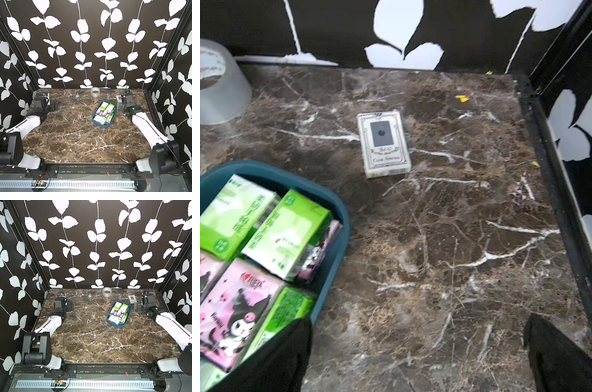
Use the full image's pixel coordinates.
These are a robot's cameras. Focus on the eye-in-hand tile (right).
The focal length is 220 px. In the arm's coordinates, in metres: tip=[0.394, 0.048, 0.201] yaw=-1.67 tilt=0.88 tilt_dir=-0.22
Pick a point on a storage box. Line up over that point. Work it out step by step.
Storage box: pixel (255, 166)
Where the gripper would land: (395, 311)
Offset right in the picture ≈ -0.160 m
Offset up in the picture ≈ 0.132 m
Picture right, in the arm's axes = (cos(yaw), sin(yaw)) = (cos(-1.67), sin(-1.67)) = (-0.099, -0.995)
Picture up, in the arm's axes = (-sin(yaw), cos(yaw)) = (0.995, -0.099)
Move = offset right × picture right + offset up × picture up = -0.160 × (-0.099, -0.995) + 0.132 × (0.995, -0.099) = (0.147, 0.146) m
Goal = tip + move = (0.394, 0.048) + (0.147, 0.146) = (0.541, 0.194) m
Distance to move = √(0.147² + 0.146²) = 0.207 m
Lined up before moving (within 0.02 m)? 0.207 ≥ 0.02, so no
